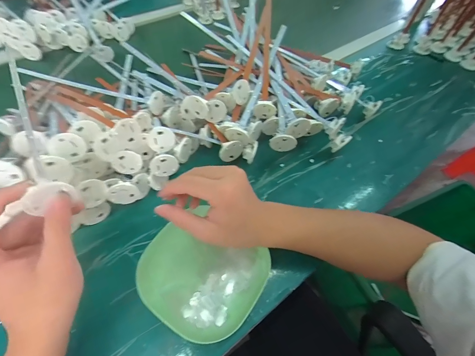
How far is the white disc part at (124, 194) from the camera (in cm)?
33.6
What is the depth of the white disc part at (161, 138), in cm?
36.1
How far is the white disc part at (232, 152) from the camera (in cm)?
38.2
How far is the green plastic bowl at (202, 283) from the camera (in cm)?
31.3
